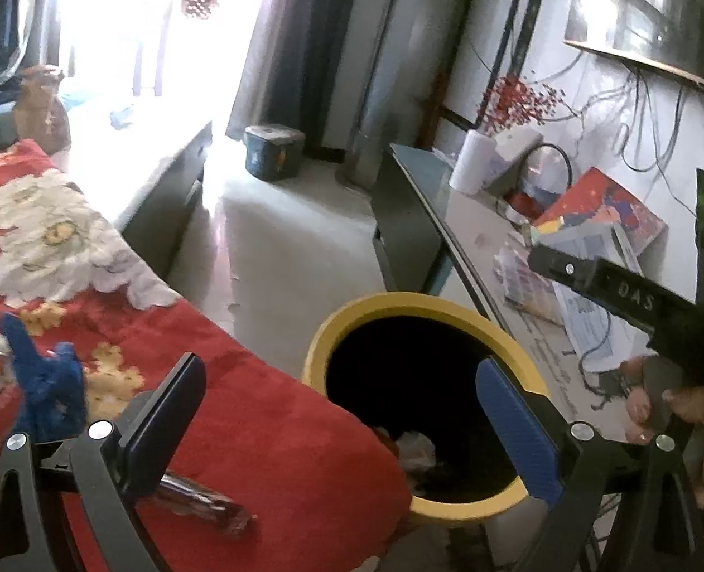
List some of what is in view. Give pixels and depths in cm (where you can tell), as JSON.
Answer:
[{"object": "red floral blanket", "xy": [66, 261], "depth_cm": 21.9}, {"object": "brown wrapper", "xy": [211, 504], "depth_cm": 12.8}, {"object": "blue scrap", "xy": [46, 384]}, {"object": "yellow-rimmed trash bin", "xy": [456, 515], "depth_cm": 20.4}]

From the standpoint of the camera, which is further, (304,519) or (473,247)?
(473,247)

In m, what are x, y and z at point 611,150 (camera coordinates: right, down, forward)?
(0.690, -0.341, 0.656)

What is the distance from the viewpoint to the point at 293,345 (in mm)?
959

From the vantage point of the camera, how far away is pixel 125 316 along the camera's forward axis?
0.210 m

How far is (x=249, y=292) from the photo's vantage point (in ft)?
3.530

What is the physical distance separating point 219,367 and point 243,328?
31.15 inches

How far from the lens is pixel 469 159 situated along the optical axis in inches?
36.67

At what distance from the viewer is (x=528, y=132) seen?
958 mm

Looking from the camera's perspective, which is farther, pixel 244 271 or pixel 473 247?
pixel 244 271

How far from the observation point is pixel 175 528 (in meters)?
0.120

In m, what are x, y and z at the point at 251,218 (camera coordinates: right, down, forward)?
(-0.432, -0.286, 1.408)

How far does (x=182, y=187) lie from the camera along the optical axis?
994 millimetres

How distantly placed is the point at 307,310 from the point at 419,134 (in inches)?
48.76

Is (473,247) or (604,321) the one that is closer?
(604,321)

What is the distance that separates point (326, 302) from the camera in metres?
1.124

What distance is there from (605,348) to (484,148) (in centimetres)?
66.3

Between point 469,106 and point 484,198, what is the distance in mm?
718
